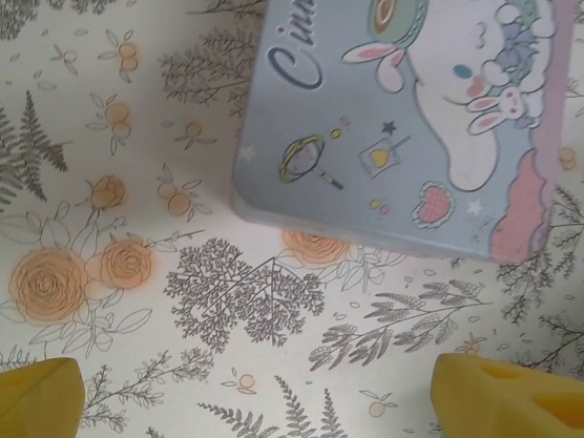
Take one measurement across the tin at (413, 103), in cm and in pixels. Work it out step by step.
Real size ≈ 12.7 cm
Edge pixels: (251, 85), (562, 120)
Size in pixels = sqrt((562 - 251)^2 + (120 - 85)^2) = 313 px
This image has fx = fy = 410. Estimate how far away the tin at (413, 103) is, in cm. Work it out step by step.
Depth = focal length * real size / size in pixels = 410 * 12.7 / 313 = 16.6 cm
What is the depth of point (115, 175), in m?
0.223
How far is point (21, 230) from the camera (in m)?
0.216
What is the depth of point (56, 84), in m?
0.224
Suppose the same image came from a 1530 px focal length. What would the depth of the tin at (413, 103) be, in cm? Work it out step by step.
Depth = focal length * real size / size in pixels = 1530 * 12.7 / 313 = 62.1 cm
